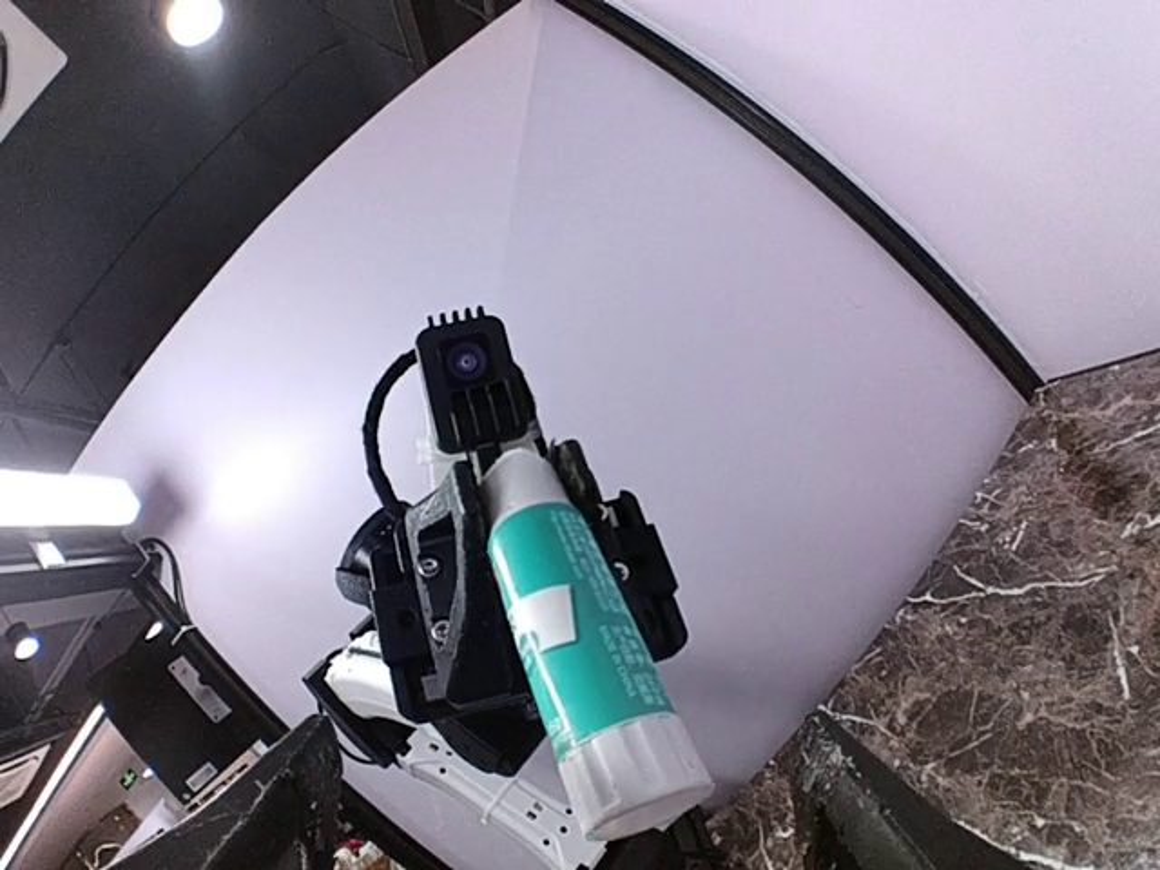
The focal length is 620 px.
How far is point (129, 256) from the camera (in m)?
2.314
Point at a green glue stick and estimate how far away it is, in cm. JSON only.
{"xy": [635, 774], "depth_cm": 8.8}
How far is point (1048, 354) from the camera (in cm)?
64.7
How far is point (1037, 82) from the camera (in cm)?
39.6
